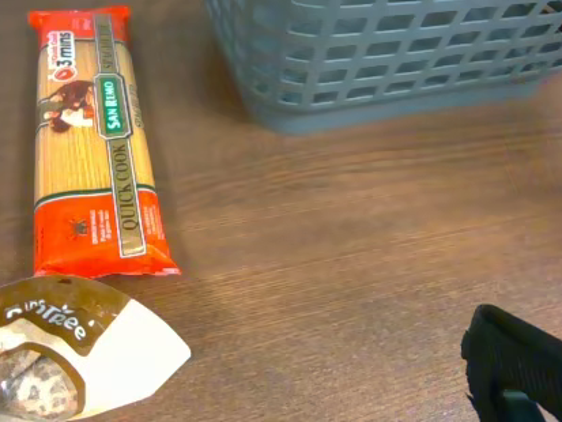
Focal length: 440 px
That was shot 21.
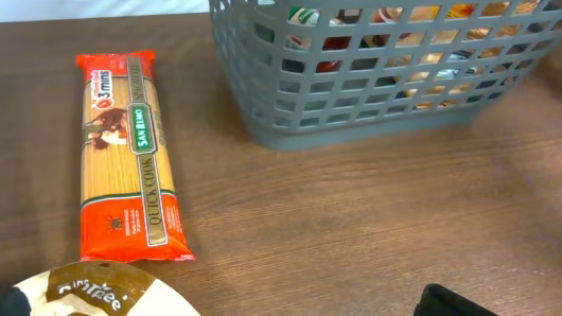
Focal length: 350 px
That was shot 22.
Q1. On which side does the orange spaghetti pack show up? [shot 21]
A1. left

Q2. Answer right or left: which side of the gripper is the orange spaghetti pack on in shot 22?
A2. left

